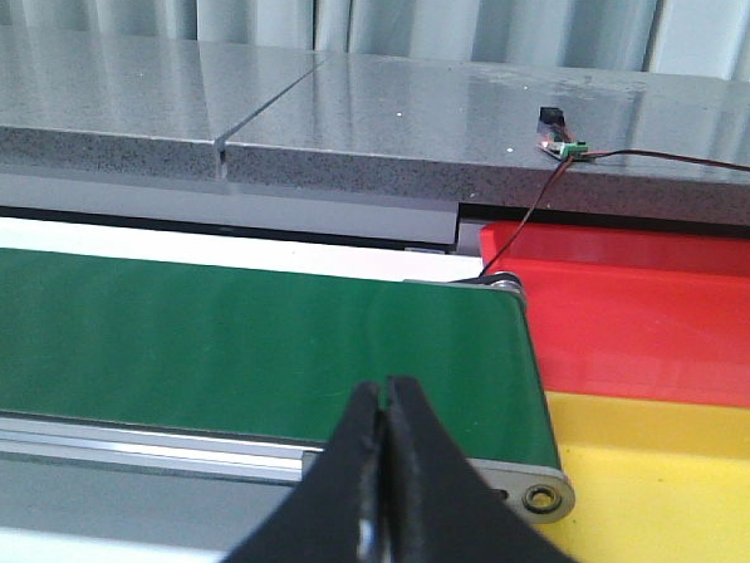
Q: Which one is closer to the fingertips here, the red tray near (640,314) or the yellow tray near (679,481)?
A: The yellow tray
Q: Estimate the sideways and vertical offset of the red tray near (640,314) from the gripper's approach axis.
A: 20.8 cm to the right, 15.1 cm down
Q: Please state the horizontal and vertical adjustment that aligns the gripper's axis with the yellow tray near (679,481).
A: 16.1 cm to the right, 16.6 cm down
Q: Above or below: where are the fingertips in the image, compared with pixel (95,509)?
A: Above
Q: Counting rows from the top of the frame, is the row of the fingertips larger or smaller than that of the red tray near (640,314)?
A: Larger
